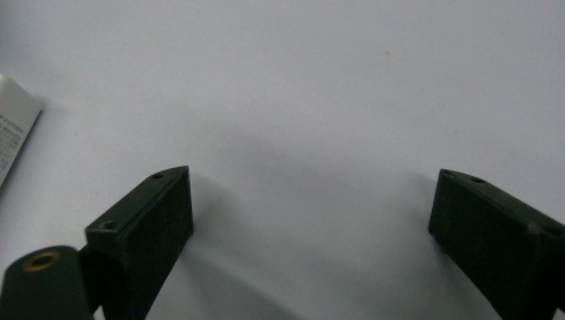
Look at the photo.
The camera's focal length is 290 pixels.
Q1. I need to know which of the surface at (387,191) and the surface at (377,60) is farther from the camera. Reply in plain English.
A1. The surface at (377,60) is further away.

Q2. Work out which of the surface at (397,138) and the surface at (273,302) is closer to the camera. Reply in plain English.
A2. The surface at (273,302) is in front.

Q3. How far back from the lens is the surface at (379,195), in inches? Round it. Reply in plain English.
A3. Close to 4 inches.

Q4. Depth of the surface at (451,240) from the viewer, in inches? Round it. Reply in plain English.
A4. The depth is 3 inches.

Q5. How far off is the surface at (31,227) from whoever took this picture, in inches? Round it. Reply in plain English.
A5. About 4 inches.

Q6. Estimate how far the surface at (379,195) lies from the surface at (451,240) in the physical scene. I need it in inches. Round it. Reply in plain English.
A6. Somewhere around 1 inch.

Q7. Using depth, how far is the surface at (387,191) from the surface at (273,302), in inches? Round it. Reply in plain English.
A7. Approximately 2 inches.

